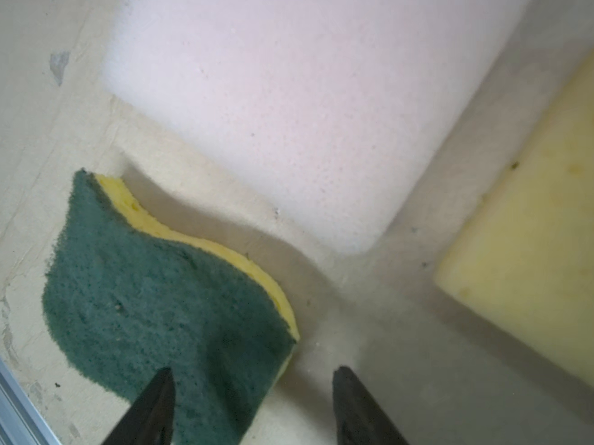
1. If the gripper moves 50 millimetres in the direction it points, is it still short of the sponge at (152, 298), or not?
no
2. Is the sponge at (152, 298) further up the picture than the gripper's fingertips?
Yes.
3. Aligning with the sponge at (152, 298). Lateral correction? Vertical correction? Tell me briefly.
40 millimetres left and 10 millimetres up, roughly.
